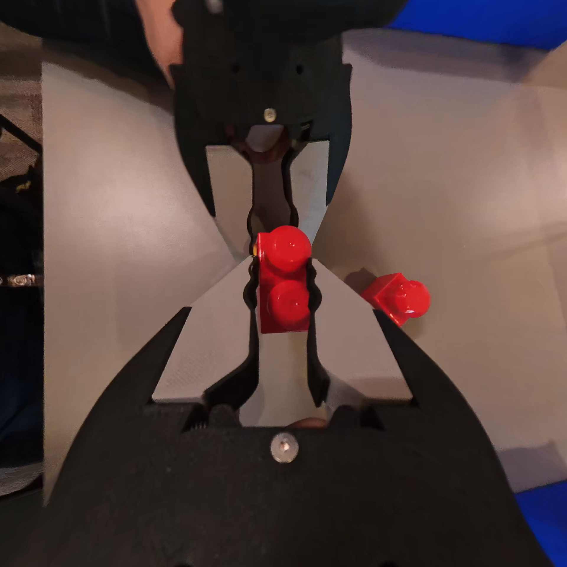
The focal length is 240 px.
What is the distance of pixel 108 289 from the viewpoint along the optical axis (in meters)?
0.199

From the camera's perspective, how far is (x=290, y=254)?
131 millimetres

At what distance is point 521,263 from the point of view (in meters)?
0.244

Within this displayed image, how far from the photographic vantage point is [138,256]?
20.5cm

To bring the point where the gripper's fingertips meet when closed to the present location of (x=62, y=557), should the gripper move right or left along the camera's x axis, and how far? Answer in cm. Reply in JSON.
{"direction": "left", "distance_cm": 3.4}

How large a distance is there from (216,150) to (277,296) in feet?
0.283

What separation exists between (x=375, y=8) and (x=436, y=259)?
0.229m

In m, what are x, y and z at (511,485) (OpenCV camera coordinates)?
(0.210, 0.186, 0.219)

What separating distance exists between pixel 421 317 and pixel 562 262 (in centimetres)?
17.1

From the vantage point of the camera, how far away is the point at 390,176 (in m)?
0.238

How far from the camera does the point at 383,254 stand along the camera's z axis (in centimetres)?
22.9

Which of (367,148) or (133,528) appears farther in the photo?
(367,148)

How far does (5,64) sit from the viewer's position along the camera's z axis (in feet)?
3.157

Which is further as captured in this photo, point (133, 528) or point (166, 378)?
point (166, 378)

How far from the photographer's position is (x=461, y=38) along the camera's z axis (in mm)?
262

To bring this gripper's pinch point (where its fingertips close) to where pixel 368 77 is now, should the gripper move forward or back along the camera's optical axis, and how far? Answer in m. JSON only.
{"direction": "forward", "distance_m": 0.093}

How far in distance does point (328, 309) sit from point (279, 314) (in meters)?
0.038

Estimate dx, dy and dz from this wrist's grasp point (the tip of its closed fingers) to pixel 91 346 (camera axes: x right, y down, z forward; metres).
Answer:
(-0.155, 0.066, 0.041)

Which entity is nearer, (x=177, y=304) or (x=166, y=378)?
(x=166, y=378)

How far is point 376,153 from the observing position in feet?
0.783

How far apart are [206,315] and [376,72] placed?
0.307 m

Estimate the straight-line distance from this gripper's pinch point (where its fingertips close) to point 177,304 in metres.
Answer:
0.110

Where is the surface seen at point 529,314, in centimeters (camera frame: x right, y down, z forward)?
(24.7, 3.1, 23.9)

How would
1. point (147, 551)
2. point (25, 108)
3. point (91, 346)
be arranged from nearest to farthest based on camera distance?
point (147, 551), point (91, 346), point (25, 108)

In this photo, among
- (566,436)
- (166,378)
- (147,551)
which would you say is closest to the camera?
(147,551)

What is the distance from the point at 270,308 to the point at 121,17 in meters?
0.257

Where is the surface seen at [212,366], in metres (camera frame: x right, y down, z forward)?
(-0.021, 0.025, 0.071)
